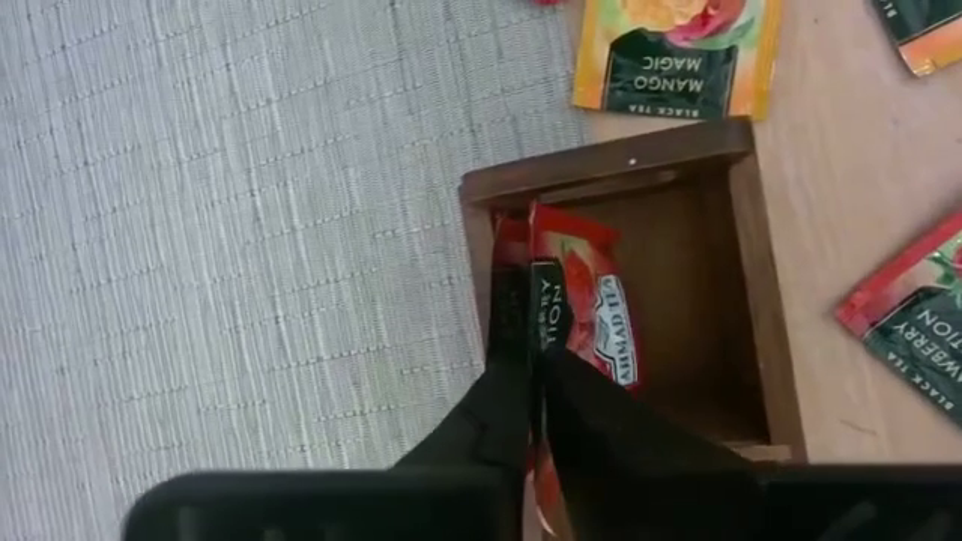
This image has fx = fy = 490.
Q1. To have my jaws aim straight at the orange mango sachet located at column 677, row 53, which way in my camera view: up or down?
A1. Shift up.

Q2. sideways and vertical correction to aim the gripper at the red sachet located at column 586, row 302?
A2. Correction is 15 mm to the right and 8 mm up.

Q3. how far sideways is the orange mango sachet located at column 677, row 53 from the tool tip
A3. Should be 56 mm to the right.

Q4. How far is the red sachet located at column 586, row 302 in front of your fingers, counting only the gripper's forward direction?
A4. 15 mm ahead.

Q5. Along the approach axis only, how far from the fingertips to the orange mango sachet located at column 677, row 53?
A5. About 86 mm, forward only.

